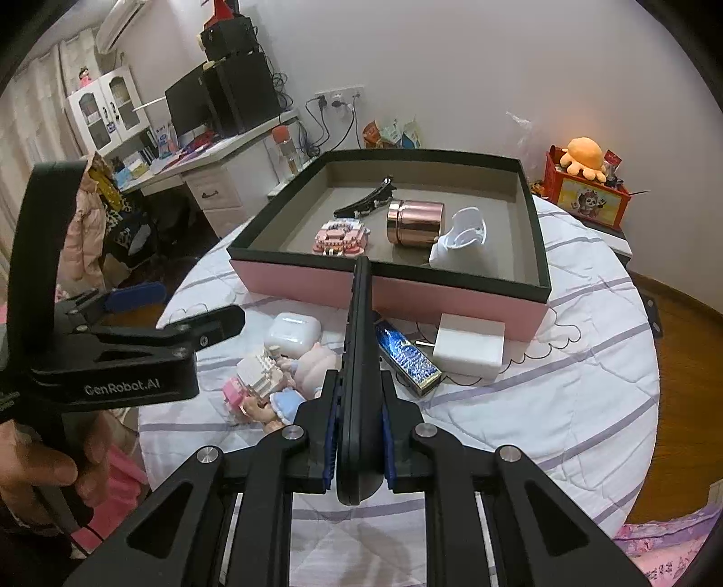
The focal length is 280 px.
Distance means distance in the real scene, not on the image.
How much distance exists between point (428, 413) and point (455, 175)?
30.1cm

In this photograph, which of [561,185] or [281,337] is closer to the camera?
[281,337]

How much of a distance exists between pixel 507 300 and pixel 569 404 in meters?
0.093

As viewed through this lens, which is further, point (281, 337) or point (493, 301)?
point (281, 337)

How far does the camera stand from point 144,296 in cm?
17.8

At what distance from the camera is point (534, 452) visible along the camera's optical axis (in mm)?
137

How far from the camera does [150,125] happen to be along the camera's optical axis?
4.543ft

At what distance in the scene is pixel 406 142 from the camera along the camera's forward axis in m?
0.919

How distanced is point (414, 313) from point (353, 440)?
0.494ft

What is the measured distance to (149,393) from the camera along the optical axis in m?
0.079

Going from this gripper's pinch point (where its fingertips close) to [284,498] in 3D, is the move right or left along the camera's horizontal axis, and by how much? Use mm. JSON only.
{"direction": "left", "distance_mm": 18}

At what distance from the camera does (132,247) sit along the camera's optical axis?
1222 millimetres

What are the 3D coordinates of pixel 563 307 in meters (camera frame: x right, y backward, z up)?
(0.184, -0.198, 0.002)

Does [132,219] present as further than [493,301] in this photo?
Yes

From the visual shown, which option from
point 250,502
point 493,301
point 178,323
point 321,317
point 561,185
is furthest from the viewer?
point 561,185

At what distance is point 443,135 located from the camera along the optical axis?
94.8cm

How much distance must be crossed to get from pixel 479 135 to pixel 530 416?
43.95 inches

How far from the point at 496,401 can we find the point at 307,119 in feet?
4.610

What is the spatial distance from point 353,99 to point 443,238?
1130 millimetres

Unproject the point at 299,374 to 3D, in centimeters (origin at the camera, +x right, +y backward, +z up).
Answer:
(-3.9, -18.4, -4.4)

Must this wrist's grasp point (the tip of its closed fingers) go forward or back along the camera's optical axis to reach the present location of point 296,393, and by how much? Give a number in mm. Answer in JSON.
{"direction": "forward", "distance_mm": 53}

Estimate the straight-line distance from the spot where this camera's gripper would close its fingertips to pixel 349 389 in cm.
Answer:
4.0

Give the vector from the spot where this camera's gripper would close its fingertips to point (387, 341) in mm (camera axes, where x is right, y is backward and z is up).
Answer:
(22, -75, 13)

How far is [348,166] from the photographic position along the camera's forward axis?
1.223 feet

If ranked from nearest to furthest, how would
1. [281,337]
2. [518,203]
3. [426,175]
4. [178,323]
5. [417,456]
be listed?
[417,456]
[178,323]
[281,337]
[518,203]
[426,175]

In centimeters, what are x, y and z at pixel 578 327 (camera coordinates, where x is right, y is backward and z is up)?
(19.0, -18.2, -1.5)

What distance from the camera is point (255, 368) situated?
19.6 centimetres
